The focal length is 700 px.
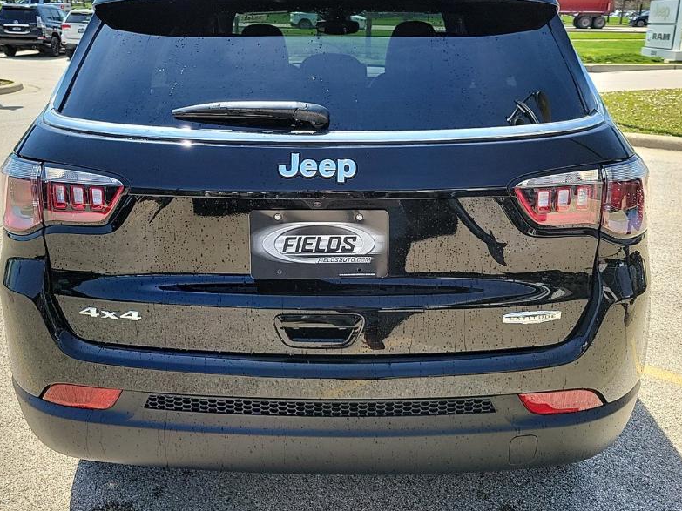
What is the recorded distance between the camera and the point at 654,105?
42.8 ft

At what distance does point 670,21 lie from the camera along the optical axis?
25.7 meters

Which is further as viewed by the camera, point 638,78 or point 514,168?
point 638,78

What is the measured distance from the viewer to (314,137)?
77.2 inches

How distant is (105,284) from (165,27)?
86 centimetres

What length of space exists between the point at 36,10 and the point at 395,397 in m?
29.5

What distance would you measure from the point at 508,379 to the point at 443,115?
31.0 inches

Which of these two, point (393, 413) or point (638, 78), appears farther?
point (638, 78)

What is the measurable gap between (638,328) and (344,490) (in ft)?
4.14

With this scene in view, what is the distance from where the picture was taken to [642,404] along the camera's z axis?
3.42m

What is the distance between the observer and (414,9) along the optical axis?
7.23 feet

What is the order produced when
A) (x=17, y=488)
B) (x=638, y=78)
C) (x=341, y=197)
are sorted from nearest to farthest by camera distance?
(x=341, y=197) < (x=17, y=488) < (x=638, y=78)

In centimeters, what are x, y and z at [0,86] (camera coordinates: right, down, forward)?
(-816, -405, 1655)

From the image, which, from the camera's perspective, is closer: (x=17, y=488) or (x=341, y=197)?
(x=341, y=197)

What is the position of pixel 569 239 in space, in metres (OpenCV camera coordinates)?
(0.64, -0.04, 1.99)

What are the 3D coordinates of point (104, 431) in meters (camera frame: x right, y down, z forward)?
(-0.71, 0.52, 2.10)

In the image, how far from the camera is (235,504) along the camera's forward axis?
2.63 meters

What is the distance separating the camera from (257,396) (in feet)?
6.57

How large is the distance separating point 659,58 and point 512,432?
27079 millimetres

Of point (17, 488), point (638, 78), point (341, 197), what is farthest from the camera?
point (638, 78)

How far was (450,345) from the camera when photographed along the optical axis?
2.00 metres

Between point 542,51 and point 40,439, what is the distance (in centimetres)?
203

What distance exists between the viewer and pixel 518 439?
2.09 metres
